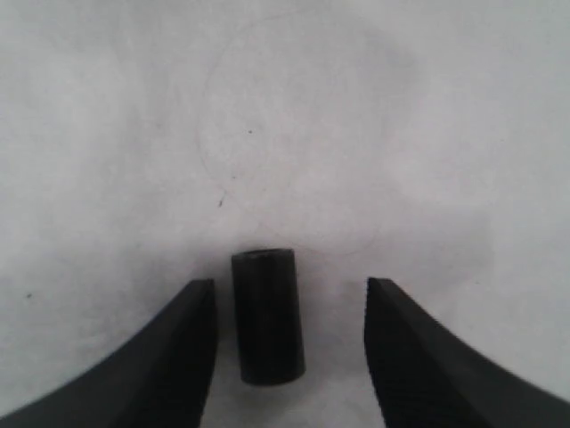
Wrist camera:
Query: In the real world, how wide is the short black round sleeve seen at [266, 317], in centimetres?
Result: 1.7 centimetres
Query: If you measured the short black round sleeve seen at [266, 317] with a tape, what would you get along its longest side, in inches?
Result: 1.4 inches
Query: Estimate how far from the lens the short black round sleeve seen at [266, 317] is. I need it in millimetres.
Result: 113 millimetres
